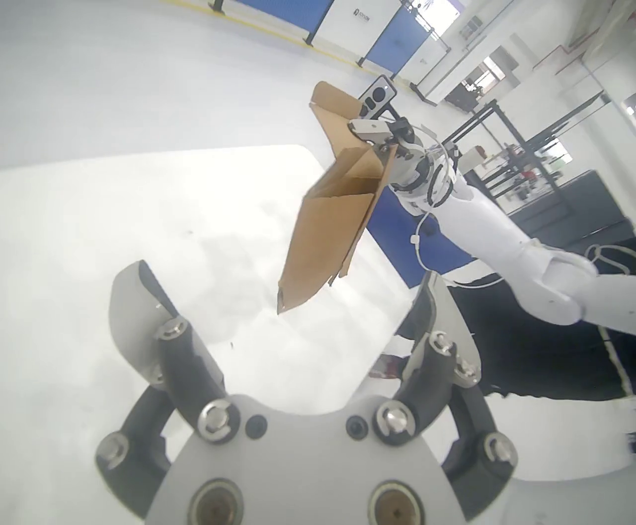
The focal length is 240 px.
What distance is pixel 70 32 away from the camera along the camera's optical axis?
1241 millimetres

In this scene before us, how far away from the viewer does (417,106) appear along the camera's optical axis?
470.2cm

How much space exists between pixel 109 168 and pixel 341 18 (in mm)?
4194

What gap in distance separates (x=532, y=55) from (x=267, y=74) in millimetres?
6201

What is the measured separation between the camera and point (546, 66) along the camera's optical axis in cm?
437.8

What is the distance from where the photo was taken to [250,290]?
430 millimetres

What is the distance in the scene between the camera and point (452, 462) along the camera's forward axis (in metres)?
0.066

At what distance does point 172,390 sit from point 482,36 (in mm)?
6534

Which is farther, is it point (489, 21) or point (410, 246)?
point (489, 21)

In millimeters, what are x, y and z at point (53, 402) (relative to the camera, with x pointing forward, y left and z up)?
(237, 282, -155)

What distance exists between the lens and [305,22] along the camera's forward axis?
2.865m

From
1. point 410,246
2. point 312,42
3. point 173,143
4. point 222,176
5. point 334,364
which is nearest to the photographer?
point 334,364

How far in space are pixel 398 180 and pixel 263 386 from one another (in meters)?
0.370

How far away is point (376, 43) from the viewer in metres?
3.676

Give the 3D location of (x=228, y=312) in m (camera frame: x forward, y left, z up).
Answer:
(0.391, 0.132, -0.082)

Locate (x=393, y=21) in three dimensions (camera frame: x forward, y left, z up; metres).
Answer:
(3.422, -1.305, 3.721)

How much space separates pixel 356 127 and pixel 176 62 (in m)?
2.148

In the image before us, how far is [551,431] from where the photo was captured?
2.215 metres

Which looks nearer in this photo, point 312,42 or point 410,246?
point 410,246

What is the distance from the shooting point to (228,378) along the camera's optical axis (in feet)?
1.139

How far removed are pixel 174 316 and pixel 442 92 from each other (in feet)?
22.739

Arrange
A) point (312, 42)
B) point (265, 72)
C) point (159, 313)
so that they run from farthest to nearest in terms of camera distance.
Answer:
point (312, 42)
point (265, 72)
point (159, 313)
